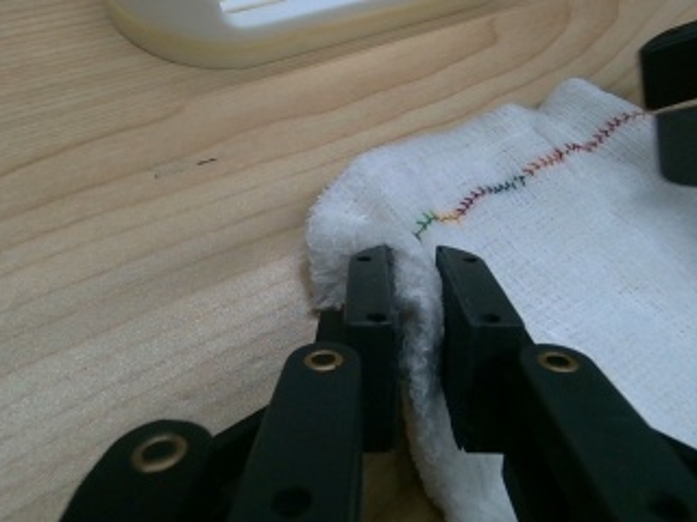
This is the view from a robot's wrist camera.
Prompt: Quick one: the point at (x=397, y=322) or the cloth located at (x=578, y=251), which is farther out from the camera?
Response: the cloth located at (x=578, y=251)

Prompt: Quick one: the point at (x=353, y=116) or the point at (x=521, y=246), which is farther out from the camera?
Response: the point at (x=353, y=116)

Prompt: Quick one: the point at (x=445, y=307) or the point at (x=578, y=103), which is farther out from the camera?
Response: the point at (x=578, y=103)

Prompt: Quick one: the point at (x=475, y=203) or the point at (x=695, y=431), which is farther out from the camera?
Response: the point at (x=475, y=203)

